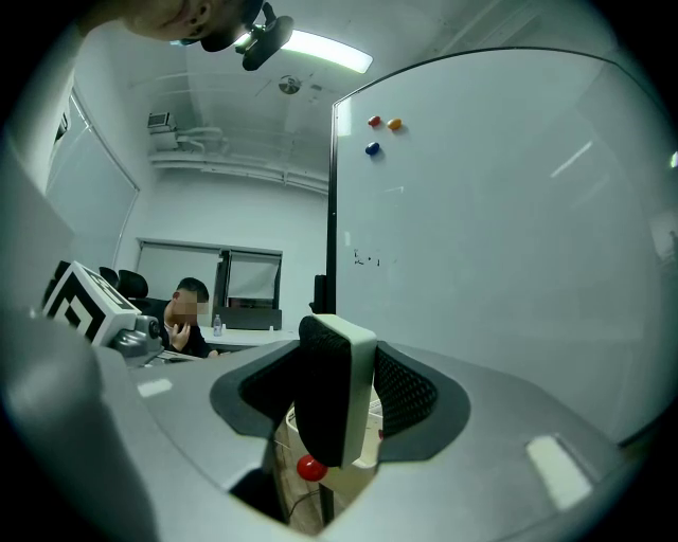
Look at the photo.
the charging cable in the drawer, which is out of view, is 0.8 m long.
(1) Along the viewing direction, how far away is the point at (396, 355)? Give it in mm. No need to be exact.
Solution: Roughly 72 mm from the viewpoint.
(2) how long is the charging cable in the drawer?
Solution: the charging cable in the drawer is 0.8 m long.
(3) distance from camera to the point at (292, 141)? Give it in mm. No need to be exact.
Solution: Estimated at 2016 mm.
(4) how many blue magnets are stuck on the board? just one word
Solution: one
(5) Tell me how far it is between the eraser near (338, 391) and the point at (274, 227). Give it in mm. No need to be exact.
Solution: Looks like 2272 mm.
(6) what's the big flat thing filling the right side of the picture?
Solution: a whiteboard
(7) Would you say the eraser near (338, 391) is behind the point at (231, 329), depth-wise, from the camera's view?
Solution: No
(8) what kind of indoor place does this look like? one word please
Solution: office
